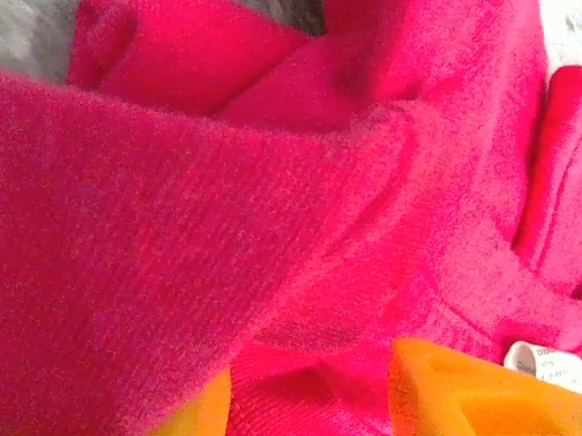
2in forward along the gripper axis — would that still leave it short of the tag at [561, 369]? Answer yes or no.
No.
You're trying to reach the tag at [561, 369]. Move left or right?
right
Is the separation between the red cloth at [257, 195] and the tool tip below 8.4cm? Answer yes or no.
Yes.
